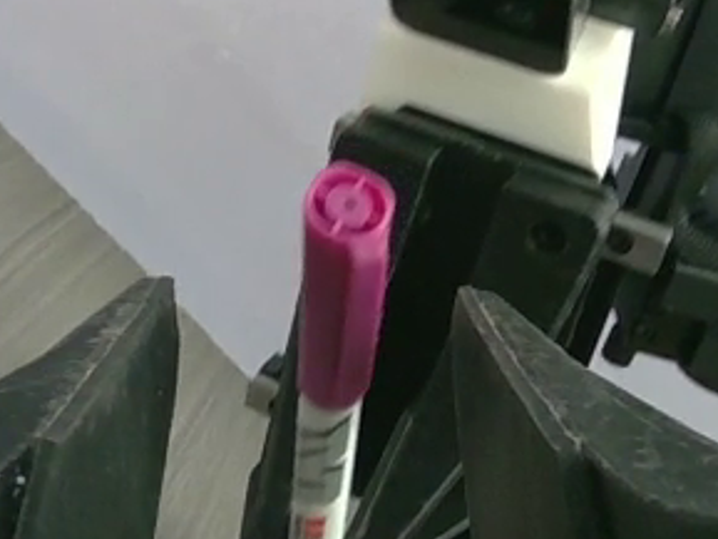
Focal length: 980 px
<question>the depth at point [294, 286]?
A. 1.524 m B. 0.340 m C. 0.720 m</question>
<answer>C</answer>
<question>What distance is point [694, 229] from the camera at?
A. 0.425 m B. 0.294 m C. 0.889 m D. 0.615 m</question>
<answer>B</answer>
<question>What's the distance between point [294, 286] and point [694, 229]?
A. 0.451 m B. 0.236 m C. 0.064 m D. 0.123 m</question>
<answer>A</answer>
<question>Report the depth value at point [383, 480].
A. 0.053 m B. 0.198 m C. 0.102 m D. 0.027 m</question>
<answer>B</answer>
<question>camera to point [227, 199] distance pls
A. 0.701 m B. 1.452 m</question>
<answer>A</answer>
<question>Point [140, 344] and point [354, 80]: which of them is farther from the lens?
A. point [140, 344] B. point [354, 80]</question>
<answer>B</answer>
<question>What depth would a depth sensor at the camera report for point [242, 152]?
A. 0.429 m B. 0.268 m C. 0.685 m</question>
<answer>C</answer>
